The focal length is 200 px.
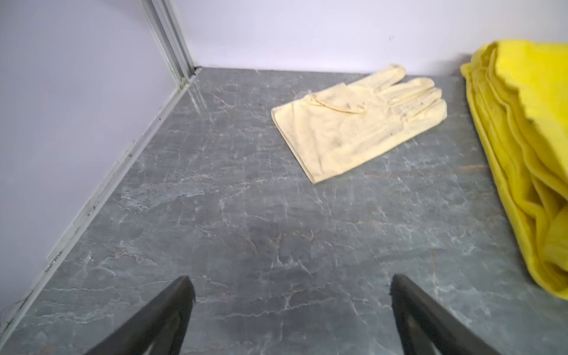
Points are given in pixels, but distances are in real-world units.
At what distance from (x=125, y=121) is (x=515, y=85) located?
0.528 meters

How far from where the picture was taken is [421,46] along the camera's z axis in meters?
0.348

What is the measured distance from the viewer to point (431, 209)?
0.206 meters

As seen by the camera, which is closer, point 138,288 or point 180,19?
point 138,288

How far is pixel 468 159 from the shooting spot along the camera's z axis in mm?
242

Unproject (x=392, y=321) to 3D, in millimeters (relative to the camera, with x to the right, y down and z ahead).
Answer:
(82, 106, 154)

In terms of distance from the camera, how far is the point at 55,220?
238mm

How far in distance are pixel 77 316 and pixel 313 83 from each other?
1.269 feet

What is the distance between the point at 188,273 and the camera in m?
0.181

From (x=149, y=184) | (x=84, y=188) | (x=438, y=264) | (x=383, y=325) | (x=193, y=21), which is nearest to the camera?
(x=383, y=325)

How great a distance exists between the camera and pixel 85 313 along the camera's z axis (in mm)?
167

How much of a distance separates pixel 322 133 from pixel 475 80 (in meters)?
0.249

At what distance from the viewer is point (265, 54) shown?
38.8cm

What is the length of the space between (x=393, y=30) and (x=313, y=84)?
15.7cm

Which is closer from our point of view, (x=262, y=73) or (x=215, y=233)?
(x=215, y=233)

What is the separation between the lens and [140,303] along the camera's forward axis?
0.169 meters

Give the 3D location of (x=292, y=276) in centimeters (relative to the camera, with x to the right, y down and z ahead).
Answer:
(0.6, 8.4, 17.5)

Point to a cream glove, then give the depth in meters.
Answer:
(359, 123), 0.274 meters
